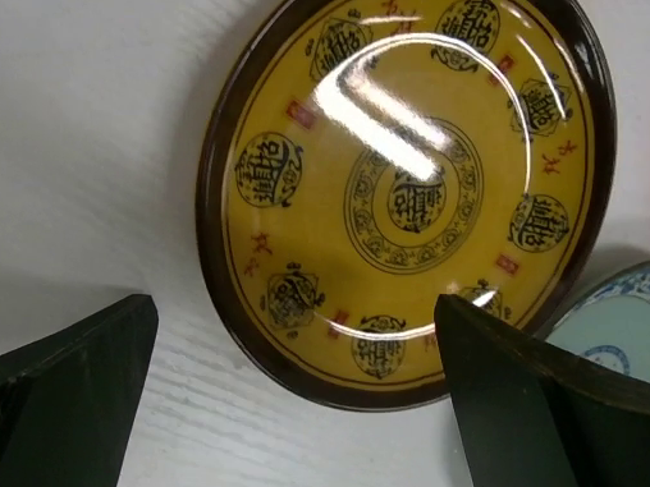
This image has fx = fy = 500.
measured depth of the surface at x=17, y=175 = 12.7 centimeters
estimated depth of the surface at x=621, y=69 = 19.3 centimeters
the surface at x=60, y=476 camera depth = 9.2 centimeters
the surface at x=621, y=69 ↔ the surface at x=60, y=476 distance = 22.1 centimeters
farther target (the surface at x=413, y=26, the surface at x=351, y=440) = The surface at x=351, y=440
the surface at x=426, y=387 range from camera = 18.6 centimeters
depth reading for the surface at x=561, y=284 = 19.7 centimeters
